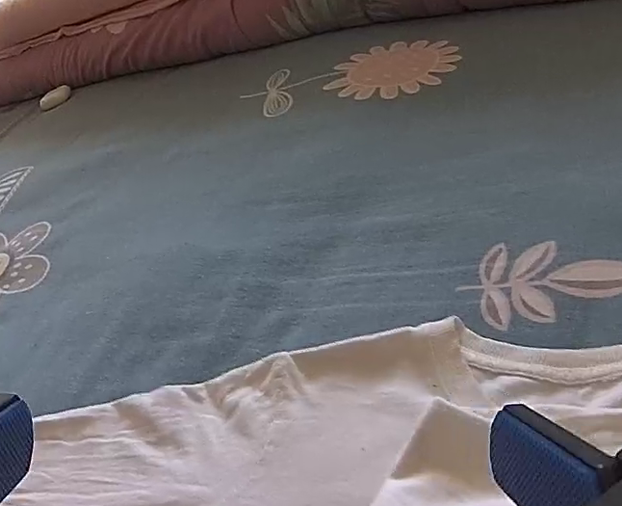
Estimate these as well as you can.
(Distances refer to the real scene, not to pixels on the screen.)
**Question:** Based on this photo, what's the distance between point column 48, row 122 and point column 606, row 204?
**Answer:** 0.816 metres

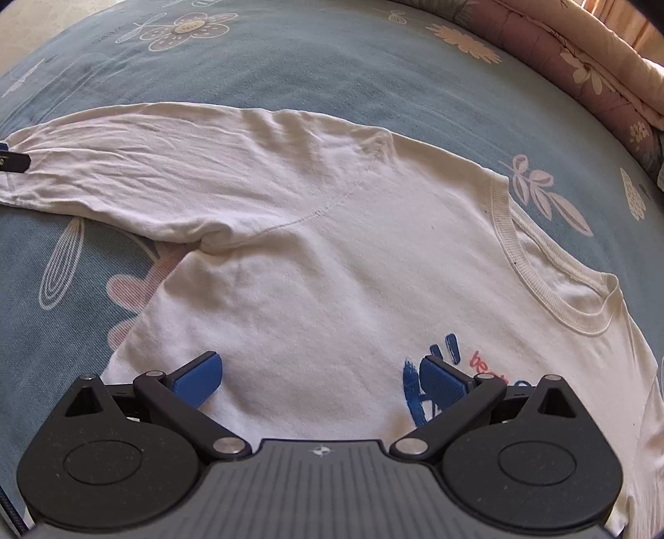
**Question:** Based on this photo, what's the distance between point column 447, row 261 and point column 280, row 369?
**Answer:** 0.126 metres

